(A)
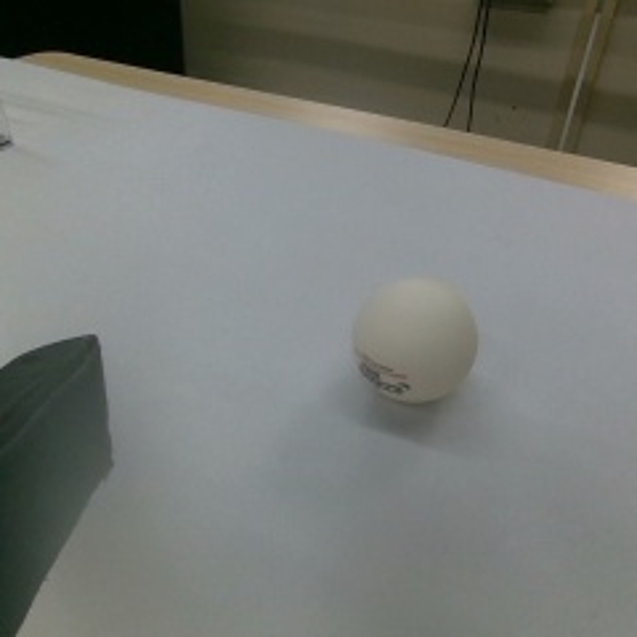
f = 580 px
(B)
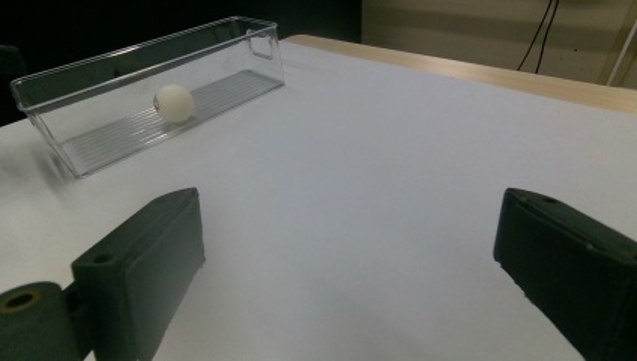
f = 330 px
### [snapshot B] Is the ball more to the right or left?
left

